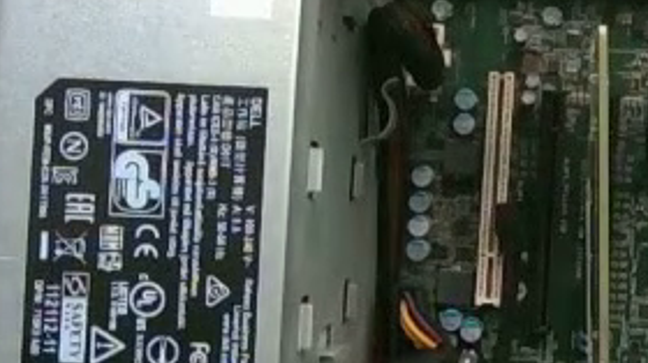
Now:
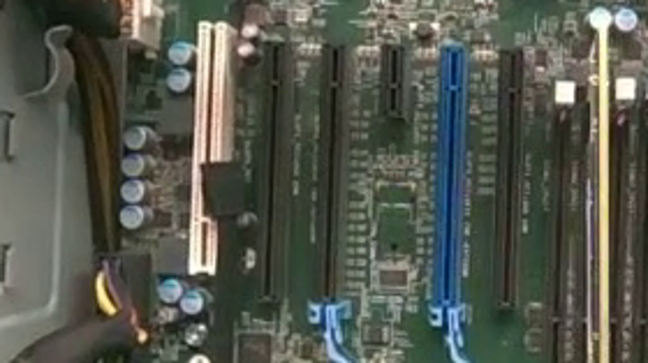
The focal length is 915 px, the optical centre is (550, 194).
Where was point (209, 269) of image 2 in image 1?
[494, 301]
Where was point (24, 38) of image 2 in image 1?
[362, 87]
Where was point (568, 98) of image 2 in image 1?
out of view
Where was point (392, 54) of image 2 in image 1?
out of view
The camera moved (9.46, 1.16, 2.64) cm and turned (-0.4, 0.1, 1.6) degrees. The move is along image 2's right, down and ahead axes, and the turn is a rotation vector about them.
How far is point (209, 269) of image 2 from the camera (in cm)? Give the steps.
Same point in image 1: (494, 301)
Lens distortion: small
With the camera's turn undone = (494, 301) rotated by (0.4, -0.1, -1.6) degrees = (495, 296)
Shift in x = 495 - 209 = 286 px
Pixels from centre = 495 - 550 = -55 px
Depth = (focal length · move right - pixels from centre · move ahead) / shift = (915 · 9.46 - (-55) · 2.64) / 286 = (8655.9 - (-145.2)) / 286 = 8801.1 / 286 = 30.8 cm
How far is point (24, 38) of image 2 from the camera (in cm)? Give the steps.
Same point in image 1: (362, 87)
Lens distortion: too large to triangulate
Estimated depth ≈ 26.9 cm
